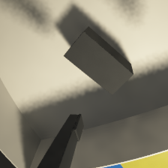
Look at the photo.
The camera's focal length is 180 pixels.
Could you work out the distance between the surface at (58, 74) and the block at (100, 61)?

It's about 0.073 meters.

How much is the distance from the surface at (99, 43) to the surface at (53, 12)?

I get 0.072 meters.

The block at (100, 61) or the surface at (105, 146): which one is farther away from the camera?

I'd go with the surface at (105, 146).

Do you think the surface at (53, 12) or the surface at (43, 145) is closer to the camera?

The surface at (53, 12) is nearer.

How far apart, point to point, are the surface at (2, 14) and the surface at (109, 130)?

Somewhere around 0.214 meters.

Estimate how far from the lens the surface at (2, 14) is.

Roughly 0.205 meters from the viewpoint.

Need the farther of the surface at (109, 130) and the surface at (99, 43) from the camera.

The surface at (109, 130).

